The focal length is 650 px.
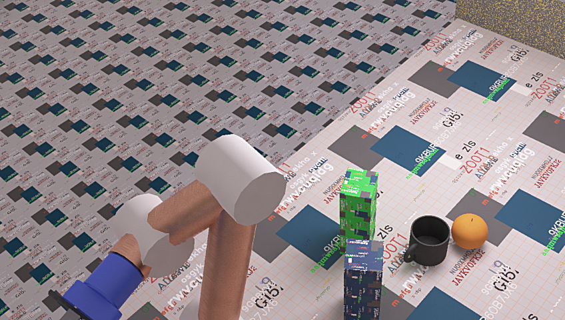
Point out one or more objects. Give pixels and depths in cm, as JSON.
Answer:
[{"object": "mug", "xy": [428, 235], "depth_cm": 150.4}, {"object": "box", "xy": [362, 279], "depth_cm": 123.5}]

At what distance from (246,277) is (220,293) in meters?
0.051

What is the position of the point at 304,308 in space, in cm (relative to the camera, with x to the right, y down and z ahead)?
(4.7, 32.0, 139.8)

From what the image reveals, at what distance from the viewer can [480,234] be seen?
4.684 ft

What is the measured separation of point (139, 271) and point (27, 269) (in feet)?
5.010

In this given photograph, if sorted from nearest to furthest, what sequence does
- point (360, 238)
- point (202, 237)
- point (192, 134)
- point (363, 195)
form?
point (363, 195) → point (360, 238) → point (202, 237) → point (192, 134)

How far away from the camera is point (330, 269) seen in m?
1.463

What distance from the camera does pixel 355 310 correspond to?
51.90 inches

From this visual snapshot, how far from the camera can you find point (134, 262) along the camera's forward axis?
102.6 centimetres

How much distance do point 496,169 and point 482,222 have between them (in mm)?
248

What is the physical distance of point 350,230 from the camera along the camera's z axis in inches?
55.79

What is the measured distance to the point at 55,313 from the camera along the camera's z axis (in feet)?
7.323

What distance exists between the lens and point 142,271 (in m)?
1.035

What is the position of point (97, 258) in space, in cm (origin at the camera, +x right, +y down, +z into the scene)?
(-68.2, 36.2, 238.5)

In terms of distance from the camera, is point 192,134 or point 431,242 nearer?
point 431,242

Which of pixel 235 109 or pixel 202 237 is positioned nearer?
pixel 202 237

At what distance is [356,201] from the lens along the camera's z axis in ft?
4.398

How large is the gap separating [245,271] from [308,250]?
440mm
